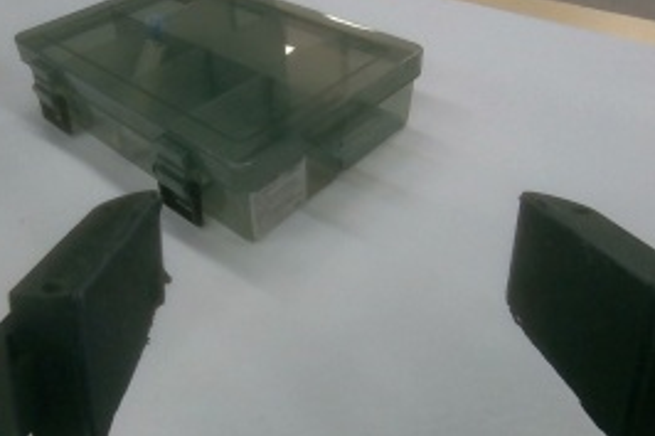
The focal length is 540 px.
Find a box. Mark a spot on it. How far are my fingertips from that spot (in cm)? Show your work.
Where the fingertips would meet: pixel (332, 221), depth ≈ 11.2 cm
Box: pixel (225, 52), depth ≈ 30.1 cm
Ahead = object depth - fingertip depth = 30.1 - 11.2 = 18.9 cm
Right of the fingertips ≈ -4.5 cm
Down from the fingertips ≈ -8.3 cm
Total distance = √(ahead² + right² + down²) = √(18.9² + (-4.5)² + (-8.3)²) = 21.1 cm
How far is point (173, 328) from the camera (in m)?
0.21
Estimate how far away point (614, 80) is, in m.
0.33
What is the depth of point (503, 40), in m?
0.38
